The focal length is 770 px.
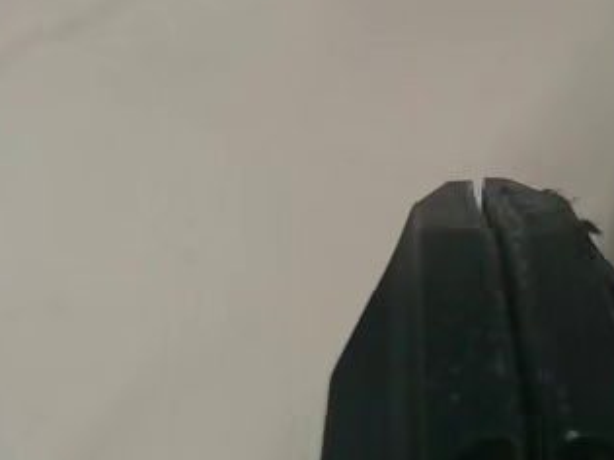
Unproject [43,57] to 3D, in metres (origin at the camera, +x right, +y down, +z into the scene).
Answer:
(-0.103, -0.069, 0.312)

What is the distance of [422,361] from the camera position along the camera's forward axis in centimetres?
6.3

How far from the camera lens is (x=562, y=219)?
0.080 meters

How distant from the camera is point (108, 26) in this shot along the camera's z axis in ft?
1.075

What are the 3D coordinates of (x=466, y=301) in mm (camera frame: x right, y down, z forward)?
(14, 6, 68)

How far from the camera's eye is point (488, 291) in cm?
6.9

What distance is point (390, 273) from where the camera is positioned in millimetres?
77

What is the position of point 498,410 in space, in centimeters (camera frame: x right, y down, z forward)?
(1.5, 1.4, 5.9)

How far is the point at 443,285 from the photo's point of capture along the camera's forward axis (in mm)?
70

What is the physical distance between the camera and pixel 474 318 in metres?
0.066

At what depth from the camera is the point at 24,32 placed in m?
0.329

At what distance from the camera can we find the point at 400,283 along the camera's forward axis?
0.240 feet
